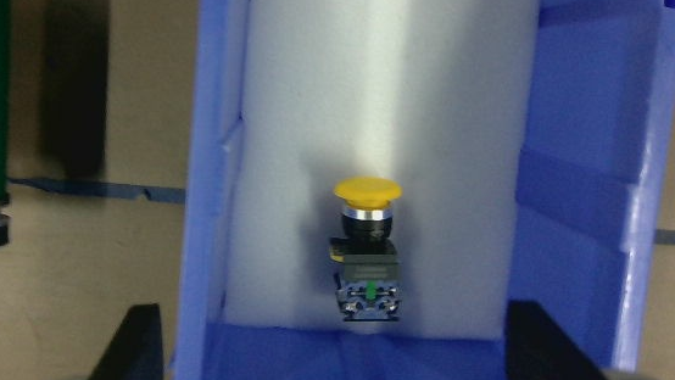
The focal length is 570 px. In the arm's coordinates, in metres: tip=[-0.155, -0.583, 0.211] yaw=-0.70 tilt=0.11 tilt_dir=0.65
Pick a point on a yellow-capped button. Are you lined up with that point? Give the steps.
Yellow-capped button: pixel (363, 193)
Where the gripper would land: (302, 203)
Gap right in the picture ~ 0.032 m
Gap up in the picture ~ 0.011 m
Picture right, in the arm's axes = (cos(yaw), sin(yaw)) = (cos(-0.70), sin(-0.70)) = (0.765, -0.644)
Picture up, in the arm's axes = (-sin(yaw), cos(yaw)) = (0.644, 0.765)
Move = gap right * picture right + gap up * picture up = 0.032 * (0.765, -0.644) + 0.011 * (0.644, 0.765) = (0.032, -0.012) m
New position = tip + move = (-0.155, -0.583) + (0.032, -0.012) = (-0.123, -0.595) m
Distance to move = sqrt(0.032**2 + (-0.012)**2) = 0.034 m
Lined up (within 0.02 m)? 0.034 >= 0.02, so no
